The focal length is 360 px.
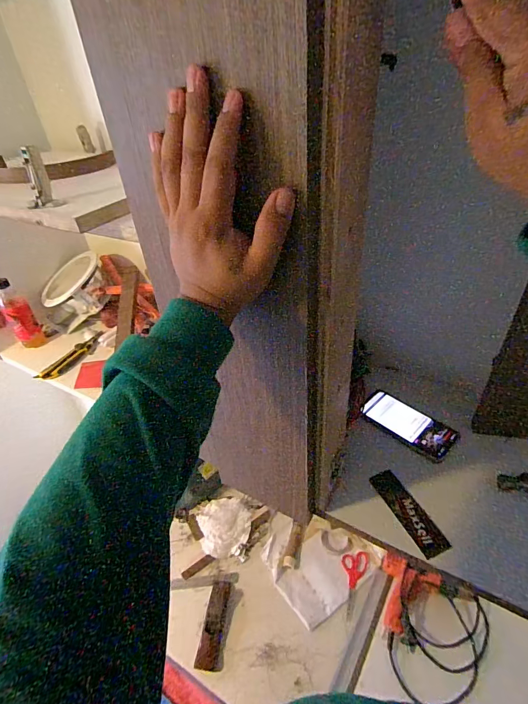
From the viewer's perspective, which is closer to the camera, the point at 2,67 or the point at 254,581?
the point at 2,67

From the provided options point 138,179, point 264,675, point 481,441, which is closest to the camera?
point 138,179

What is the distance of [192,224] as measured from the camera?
274 mm

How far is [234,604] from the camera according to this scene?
3.298ft

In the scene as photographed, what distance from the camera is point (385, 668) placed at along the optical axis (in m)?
0.840

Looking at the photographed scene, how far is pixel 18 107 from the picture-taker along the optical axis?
84.9cm

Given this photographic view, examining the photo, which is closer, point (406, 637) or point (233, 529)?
point (406, 637)

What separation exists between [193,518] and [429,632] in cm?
72.6

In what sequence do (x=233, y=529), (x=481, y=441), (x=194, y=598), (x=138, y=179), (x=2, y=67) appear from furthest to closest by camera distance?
(x=233, y=529) > (x=194, y=598) > (x=2, y=67) > (x=481, y=441) > (x=138, y=179)

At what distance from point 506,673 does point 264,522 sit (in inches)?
25.85

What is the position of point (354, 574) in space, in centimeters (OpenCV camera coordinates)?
(25.4, 62.6, 102.8)

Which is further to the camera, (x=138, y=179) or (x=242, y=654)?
(x=242, y=654)

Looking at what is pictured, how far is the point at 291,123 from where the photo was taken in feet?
0.781

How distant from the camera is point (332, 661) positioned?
0.893 metres

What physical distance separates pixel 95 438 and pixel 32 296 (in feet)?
2.658

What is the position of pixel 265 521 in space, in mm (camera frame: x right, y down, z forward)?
(4, 534, 1148)

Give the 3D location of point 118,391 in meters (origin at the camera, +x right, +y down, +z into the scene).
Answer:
(-0.110, 0.030, 0.276)

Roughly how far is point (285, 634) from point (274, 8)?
47.27 inches

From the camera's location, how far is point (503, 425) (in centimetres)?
58.9

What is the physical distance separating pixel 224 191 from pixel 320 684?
1092 millimetres

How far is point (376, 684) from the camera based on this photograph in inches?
32.32

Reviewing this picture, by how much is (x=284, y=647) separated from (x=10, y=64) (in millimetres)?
1534

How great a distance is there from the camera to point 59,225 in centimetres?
47.4
